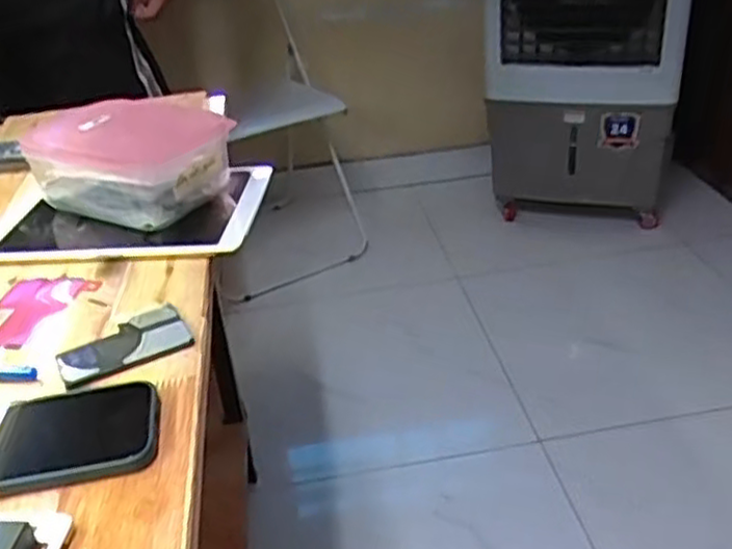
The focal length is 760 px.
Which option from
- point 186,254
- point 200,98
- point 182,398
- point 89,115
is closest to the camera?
point 182,398

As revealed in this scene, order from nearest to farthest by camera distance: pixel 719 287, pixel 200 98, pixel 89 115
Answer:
pixel 89 115 < pixel 200 98 < pixel 719 287

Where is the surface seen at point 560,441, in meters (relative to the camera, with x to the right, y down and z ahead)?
(0.334, 0.286, 1.310)

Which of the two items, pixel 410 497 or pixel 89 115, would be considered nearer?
pixel 89 115

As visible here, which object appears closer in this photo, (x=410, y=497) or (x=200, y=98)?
(x=200, y=98)

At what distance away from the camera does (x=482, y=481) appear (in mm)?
1264

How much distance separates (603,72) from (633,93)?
95 millimetres

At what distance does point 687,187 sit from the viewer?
66.83 inches

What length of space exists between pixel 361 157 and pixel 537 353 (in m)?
0.63

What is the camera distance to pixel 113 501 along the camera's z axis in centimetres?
41.1

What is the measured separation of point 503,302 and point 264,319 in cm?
53.2

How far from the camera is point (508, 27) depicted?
1284mm

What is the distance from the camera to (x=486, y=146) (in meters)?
1.81

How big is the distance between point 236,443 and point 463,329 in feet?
2.10

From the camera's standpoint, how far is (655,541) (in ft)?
3.90

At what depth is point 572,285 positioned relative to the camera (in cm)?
162.8

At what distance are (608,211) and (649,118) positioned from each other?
316mm

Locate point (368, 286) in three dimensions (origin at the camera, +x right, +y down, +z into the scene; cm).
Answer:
(0.6, 2.7, 172.0)

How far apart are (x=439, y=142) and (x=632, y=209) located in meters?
0.47

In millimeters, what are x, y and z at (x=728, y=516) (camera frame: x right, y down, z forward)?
(556, 371, 1175)

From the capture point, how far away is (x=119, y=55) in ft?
3.62

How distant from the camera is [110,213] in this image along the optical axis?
653 millimetres

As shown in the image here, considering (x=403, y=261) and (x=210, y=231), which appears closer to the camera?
(x=210, y=231)
